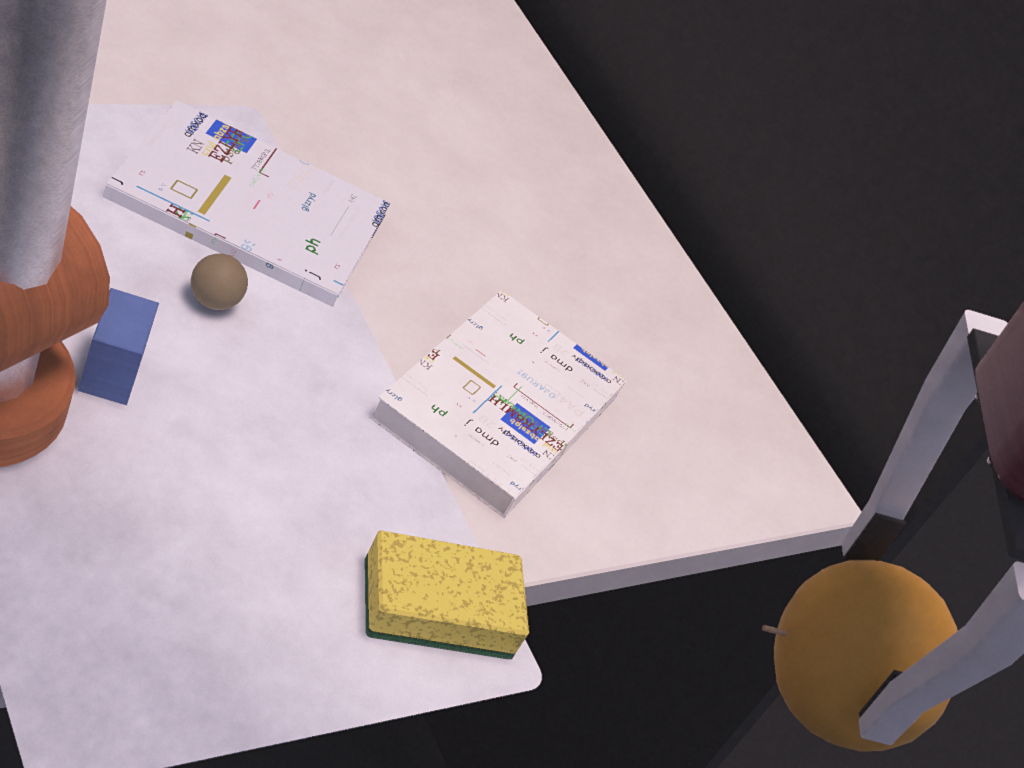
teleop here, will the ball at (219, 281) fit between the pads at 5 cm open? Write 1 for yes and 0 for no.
1

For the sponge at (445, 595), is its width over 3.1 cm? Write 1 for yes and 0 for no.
1

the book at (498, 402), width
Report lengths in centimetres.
roughly 12.1 cm

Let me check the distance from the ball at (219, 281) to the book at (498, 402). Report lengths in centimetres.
It's about 21.3 cm.

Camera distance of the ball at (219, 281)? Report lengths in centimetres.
114.8 cm, roughly.

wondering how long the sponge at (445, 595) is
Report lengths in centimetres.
10.2 cm, roughly.

